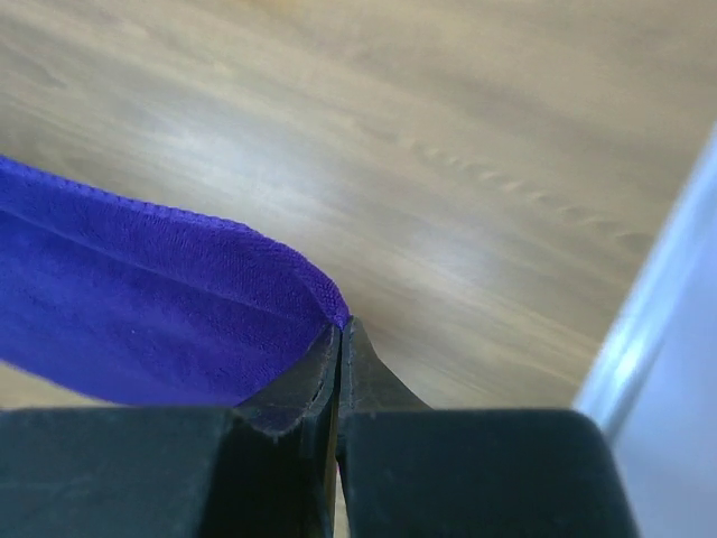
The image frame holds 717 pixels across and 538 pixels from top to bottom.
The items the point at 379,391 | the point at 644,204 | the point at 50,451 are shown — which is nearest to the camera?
the point at 50,451

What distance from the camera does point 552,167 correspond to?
376 mm

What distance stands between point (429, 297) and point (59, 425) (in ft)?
1.189

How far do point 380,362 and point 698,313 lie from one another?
357mm

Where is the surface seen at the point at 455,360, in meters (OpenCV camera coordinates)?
(0.082, 0.076, 0.382)

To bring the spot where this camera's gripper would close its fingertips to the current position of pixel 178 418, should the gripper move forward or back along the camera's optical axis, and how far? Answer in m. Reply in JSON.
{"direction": "back", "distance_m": 0.115}

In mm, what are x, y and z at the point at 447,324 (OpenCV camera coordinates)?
(75, 45, 384)

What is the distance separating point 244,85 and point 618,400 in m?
0.431

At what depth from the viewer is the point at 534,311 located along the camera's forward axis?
0.375 m

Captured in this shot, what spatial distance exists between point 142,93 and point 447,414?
0.480m

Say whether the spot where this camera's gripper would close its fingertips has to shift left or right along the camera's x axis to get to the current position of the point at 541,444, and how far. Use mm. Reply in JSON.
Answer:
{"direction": "right", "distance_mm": 18}

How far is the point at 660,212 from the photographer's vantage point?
14.39 inches

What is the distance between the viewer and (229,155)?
41.0 centimetres

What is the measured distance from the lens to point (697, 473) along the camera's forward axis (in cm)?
29.0

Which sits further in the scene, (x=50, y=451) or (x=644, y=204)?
(x=644, y=204)

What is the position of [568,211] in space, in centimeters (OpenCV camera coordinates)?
(17.6, -5.2, 37.4)

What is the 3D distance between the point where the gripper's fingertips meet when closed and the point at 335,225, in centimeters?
25.6

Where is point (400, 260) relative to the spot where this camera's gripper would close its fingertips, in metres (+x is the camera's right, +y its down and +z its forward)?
(0.040, -0.030, 0.241)

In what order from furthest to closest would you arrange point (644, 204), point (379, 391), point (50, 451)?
point (644, 204)
point (379, 391)
point (50, 451)

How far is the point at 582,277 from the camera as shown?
372 mm

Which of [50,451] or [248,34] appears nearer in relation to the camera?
[50,451]

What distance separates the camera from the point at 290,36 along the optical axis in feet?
1.333

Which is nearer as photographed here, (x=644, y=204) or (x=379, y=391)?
(x=379, y=391)

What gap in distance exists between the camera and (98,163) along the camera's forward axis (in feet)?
1.395

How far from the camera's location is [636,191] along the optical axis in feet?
1.207

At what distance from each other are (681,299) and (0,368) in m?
0.628

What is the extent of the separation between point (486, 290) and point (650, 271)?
13.5 centimetres
